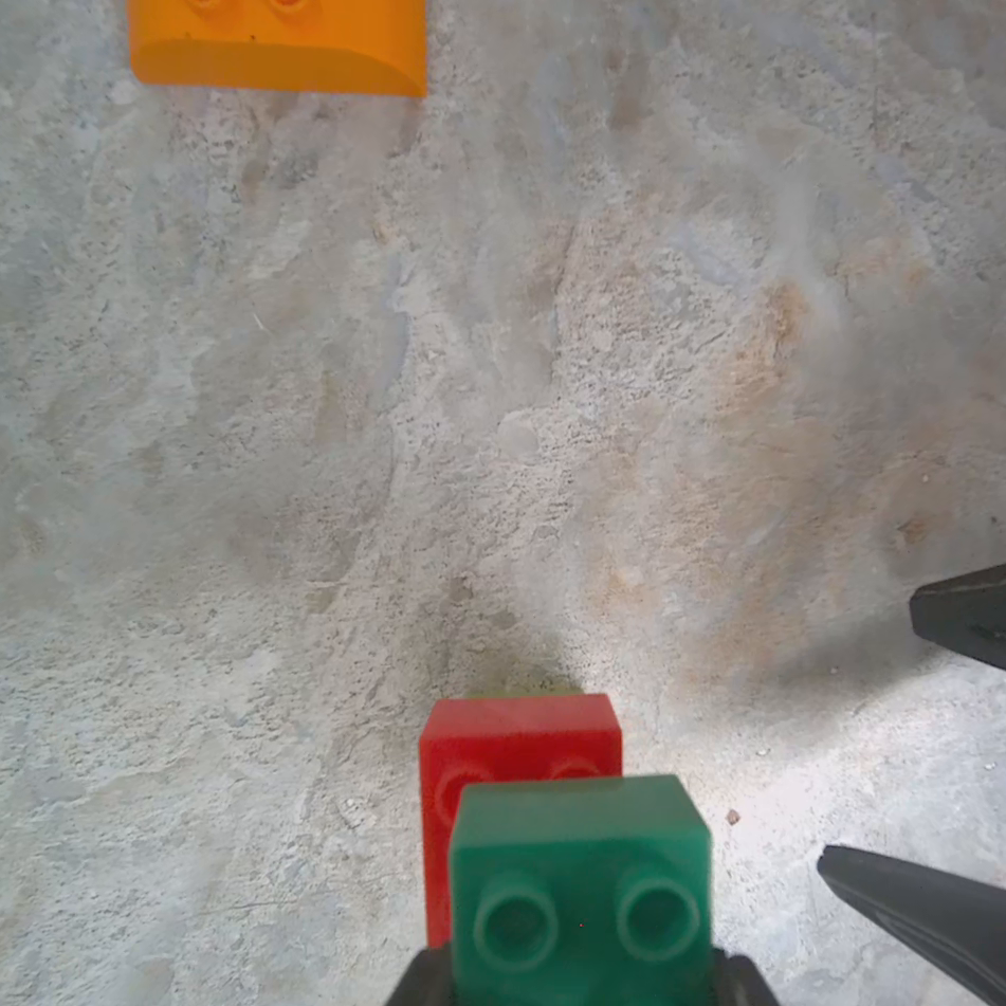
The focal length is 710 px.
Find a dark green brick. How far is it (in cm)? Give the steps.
Location: (583, 860)
Edge pixels: (456, 981), (710, 977)
Apparent size = sqrt((710 - 456)^2 + (981 - 977)^2) = 254 px
Actual size ≈ 2.7 cm
Distance = focal length * actual size / apparent size = 710 * 2.7 / 254 = 7.5 cm
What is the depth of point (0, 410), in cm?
15.8
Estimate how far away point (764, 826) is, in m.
0.192
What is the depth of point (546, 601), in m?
0.178
